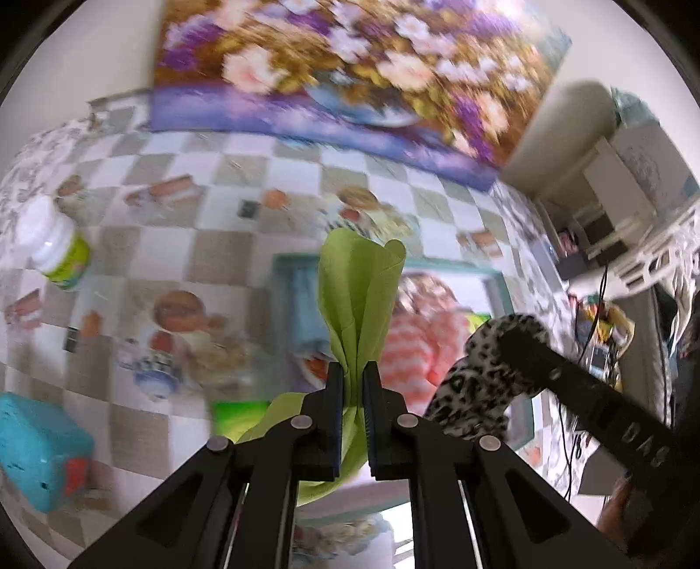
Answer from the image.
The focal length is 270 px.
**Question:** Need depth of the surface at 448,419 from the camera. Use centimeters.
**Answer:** 12.2 centimeters.

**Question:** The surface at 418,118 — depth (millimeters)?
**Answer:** 320 millimeters.

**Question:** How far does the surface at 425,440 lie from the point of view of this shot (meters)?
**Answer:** 0.069 meters.

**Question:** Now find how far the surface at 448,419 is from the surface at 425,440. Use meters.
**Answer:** 0.063 meters.

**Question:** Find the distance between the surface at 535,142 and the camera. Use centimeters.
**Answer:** 39.8 centimeters.

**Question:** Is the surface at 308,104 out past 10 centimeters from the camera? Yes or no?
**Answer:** Yes.

